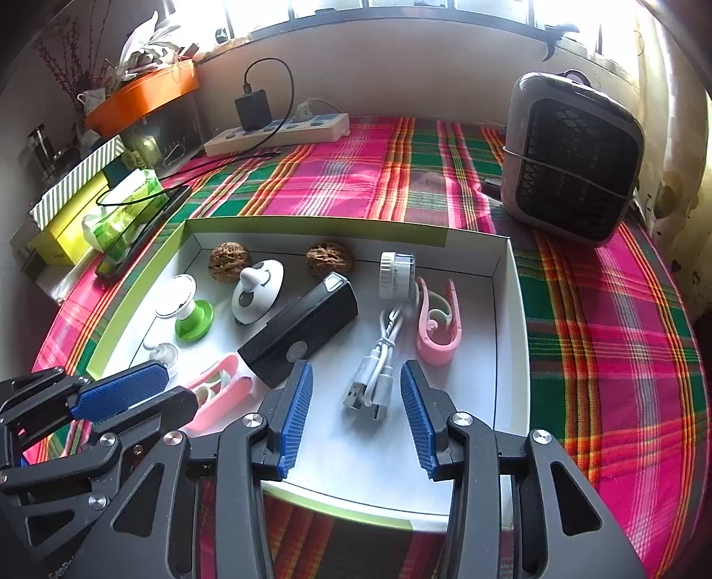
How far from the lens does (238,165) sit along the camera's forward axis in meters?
0.34

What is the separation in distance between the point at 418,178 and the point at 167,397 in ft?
0.88

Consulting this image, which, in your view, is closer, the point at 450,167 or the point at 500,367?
the point at 500,367

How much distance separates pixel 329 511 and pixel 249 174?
0.35 m

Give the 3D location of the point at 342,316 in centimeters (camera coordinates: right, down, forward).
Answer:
(-0.6, 1.0, 14.6)

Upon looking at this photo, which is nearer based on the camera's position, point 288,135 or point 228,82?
point 288,135

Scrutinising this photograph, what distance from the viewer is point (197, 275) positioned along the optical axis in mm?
196

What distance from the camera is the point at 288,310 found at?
0.437ft

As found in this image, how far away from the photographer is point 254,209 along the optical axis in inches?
9.66

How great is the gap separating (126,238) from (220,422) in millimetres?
308

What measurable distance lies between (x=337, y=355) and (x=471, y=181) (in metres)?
0.23

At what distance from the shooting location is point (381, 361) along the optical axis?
125 millimetres

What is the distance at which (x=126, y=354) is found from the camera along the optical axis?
0.14m

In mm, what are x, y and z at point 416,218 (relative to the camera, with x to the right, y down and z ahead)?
(51, -65, 212)

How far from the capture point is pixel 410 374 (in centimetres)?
10.6

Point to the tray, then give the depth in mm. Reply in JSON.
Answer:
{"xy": [512, 334], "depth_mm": 116}

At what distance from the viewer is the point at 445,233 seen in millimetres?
148

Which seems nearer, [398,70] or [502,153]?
[502,153]
